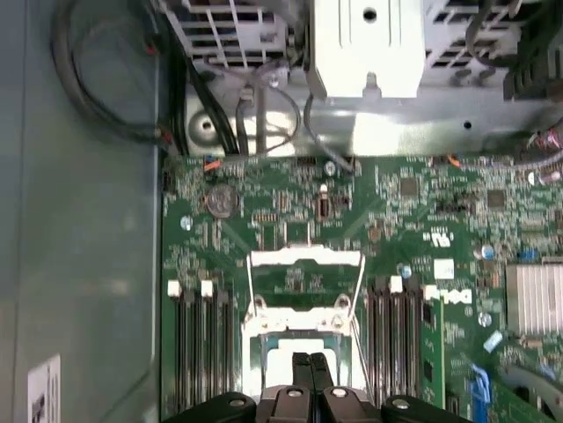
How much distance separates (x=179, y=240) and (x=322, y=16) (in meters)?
0.15

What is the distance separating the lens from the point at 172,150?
22.0 cm

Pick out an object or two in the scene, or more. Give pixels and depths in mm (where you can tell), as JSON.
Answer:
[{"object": "thin wire lever", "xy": [251, 280]}, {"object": "cover", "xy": [305, 257], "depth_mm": 227}]

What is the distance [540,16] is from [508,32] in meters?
0.02

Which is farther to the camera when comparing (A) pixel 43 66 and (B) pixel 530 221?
(B) pixel 530 221

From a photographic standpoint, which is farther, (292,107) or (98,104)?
(292,107)

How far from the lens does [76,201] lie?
0.455 ft

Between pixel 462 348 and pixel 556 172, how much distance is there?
0.13 meters

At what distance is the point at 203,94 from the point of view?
0.24m

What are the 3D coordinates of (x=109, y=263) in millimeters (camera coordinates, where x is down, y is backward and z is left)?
(22, -165, 81)

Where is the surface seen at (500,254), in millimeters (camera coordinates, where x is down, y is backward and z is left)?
(25, -228, -145)

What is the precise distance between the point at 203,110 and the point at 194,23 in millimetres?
67

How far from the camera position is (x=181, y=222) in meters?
0.23

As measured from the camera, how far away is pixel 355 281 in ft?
0.75

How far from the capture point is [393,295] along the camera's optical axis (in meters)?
0.22

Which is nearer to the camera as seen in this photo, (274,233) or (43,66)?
(43,66)

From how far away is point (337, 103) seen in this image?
159 mm

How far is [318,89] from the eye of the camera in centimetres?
16.1
